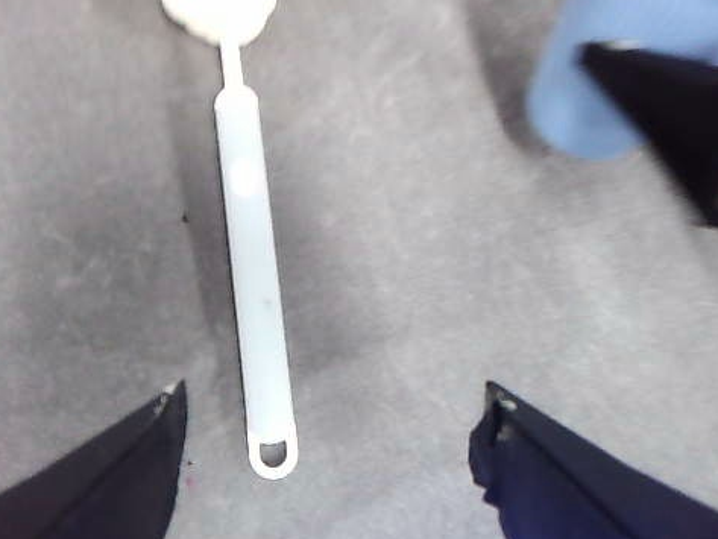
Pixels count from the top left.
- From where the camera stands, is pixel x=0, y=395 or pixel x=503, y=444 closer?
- Pixel x=503, y=444.
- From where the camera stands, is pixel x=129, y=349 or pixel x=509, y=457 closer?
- Pixel x=509, y=457.
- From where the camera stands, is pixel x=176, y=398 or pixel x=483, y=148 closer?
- Pixel x=176, y=398.
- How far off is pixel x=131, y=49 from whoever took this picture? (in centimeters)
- Approx. 31.9 centimeters.
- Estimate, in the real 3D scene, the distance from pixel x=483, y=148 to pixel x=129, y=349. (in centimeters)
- Approx. 20.3 centimeters.
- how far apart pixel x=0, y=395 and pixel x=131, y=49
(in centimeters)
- Approx. 16.6 centimeters.
